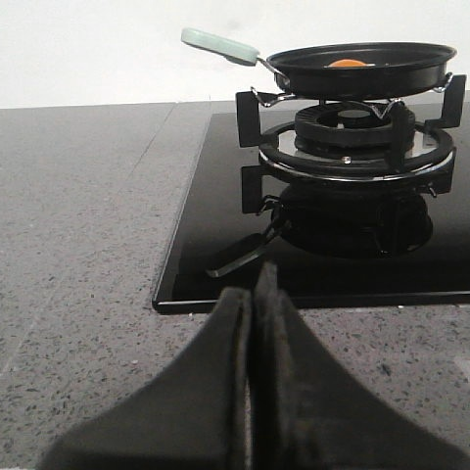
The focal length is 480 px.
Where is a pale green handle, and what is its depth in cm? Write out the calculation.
Pixel: (237, 53)
Edge pixels: (182, 34), (257, 59)
Span in pixels = sqrt((257 - 182)**2 + (59 - 34)**2) = 79 px
True span ~ 6.2 cm
Distance from the camera = focal length * true span / span in pixels = 480 * 6.2 / 79 = 37.7 cm
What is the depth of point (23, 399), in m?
0.199
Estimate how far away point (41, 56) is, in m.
0.674
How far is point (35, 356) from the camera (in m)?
0.222
